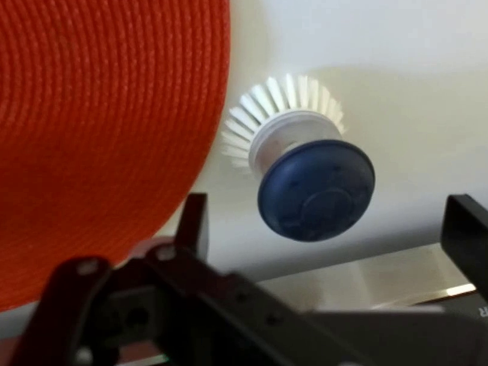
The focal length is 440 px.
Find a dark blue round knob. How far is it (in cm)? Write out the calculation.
Pixel: (318, 184)
Opposite edges: (264, 220), (370, 162)
Size in pixels = √((370 − 264)² + (220 − 162)²) = 121 px
Physical size ≈ 5.6 cm
Distance = focal length × physical size / size in pixels = 440 × 5.6 / 121 = 20.4 cm
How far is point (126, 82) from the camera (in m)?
0.23
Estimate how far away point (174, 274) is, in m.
0.11
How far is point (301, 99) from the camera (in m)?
0.26
